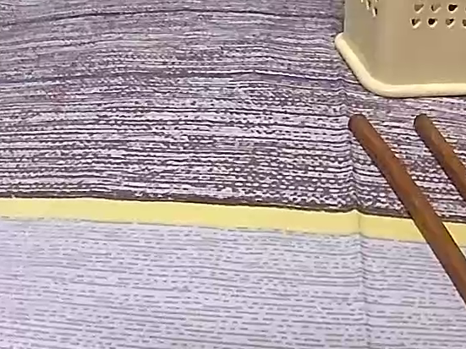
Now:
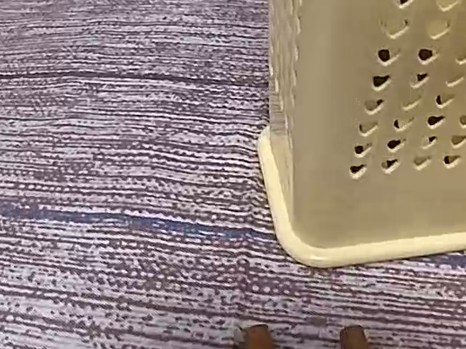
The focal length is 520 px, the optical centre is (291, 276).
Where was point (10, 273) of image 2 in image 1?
[175, 102]
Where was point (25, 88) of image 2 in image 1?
[148, 18]
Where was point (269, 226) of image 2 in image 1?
[354, 79]
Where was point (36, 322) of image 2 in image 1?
[204, 123]
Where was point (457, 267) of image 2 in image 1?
out of view
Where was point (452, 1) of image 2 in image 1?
out of view
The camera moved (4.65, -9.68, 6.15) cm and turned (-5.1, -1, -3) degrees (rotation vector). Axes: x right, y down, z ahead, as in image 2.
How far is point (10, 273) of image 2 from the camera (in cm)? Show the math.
Match in image 1: (175, 102)
Lens distortion: too large to triangulate
Depth by eye ≈ 14.7 cm
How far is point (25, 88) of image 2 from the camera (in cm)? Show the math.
Match in image 1: (148, 18)
Lens distortion: too large to triangulate
Depth by eye ≈ 19.7 cm
